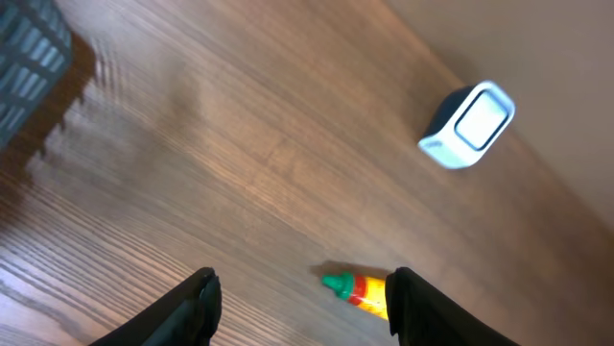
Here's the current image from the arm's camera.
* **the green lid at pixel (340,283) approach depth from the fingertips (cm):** 27.0
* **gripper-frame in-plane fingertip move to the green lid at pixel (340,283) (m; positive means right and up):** (0.047, -0.274)
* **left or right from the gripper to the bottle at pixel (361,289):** right
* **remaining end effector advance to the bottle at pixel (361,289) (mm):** 262
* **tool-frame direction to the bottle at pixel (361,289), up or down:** down
